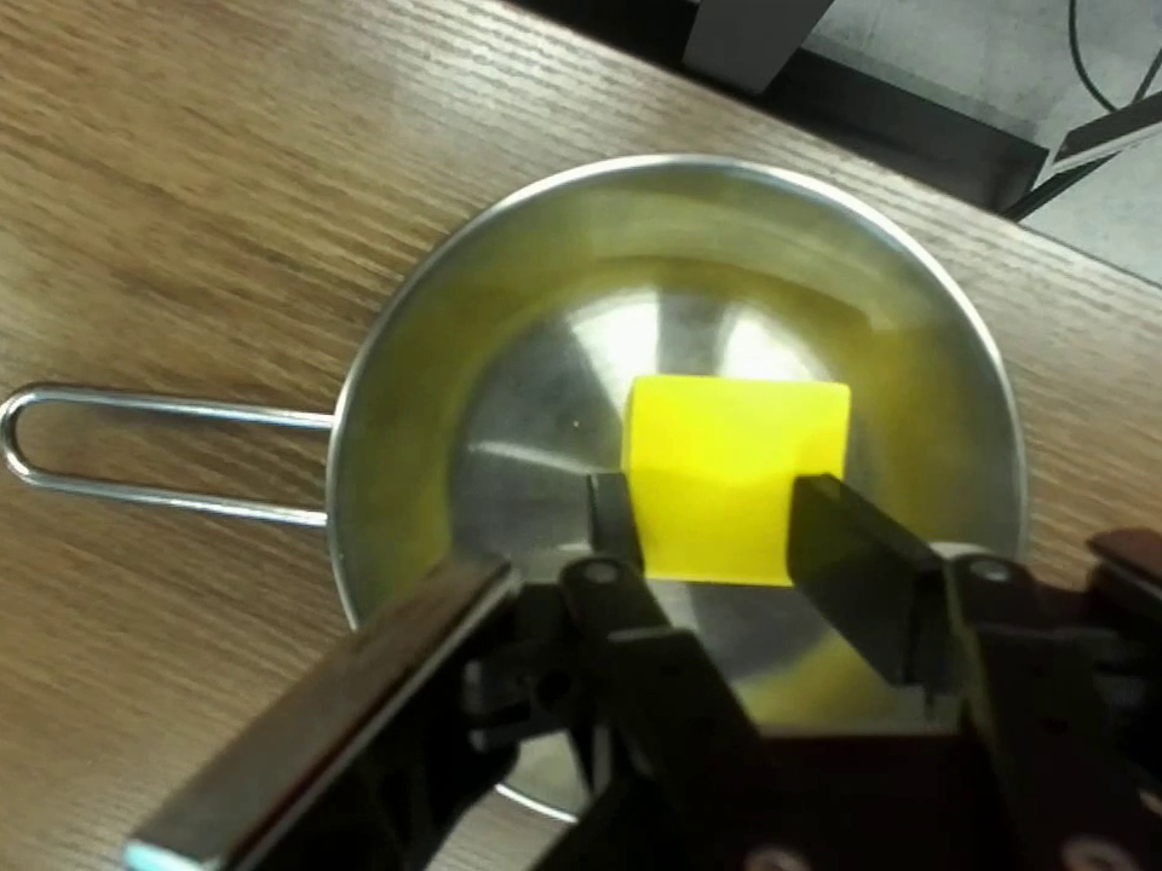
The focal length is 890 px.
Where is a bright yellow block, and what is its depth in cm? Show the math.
Position in the image: (722, 433)
Endpoints: (729, 581), (738, 380)
Apparent size = sqrt((738 - 729)**2 + (581 - 380)**2) = 201 px
Physical size ~ 3.9 cm
Distance from the camera = focal length * physical size / apparent size = 890 * 3.9 / 201 = 17.3 cm
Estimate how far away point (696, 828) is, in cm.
7.3
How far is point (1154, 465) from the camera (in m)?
0.193
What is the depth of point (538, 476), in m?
0.194
